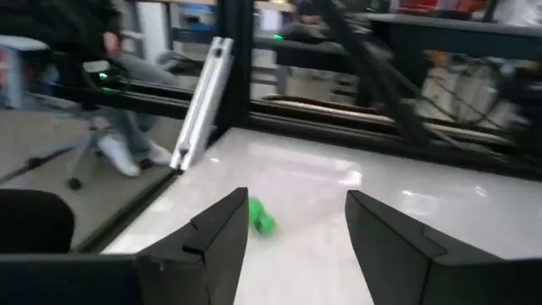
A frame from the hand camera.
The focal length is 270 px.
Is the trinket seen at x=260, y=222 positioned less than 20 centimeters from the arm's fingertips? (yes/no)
Yes.
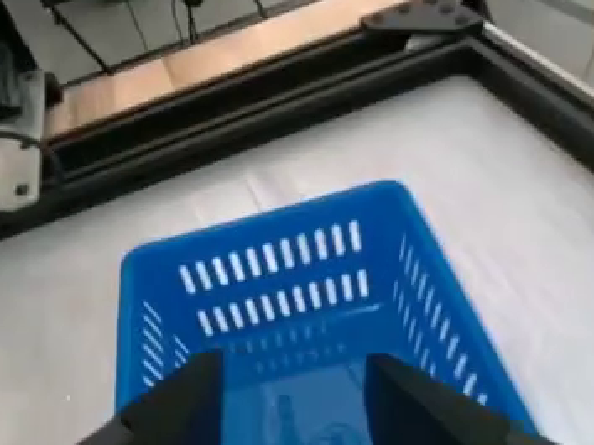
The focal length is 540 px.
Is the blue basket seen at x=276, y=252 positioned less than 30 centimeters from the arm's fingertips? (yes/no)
Yes.
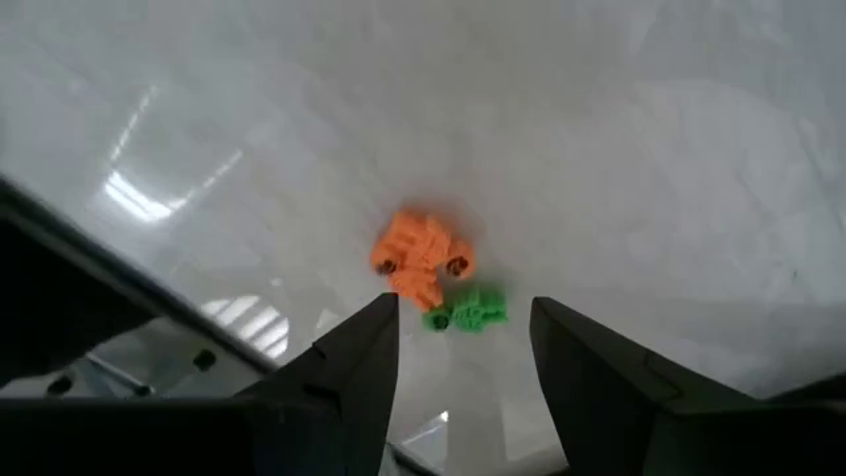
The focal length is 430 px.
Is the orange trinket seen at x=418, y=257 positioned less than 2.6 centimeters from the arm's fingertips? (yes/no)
No.
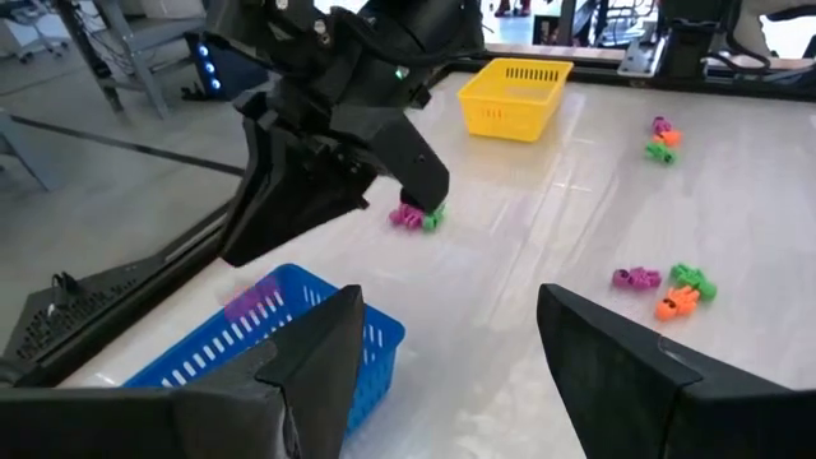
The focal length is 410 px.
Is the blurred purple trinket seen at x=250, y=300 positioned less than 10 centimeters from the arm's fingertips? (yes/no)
No.
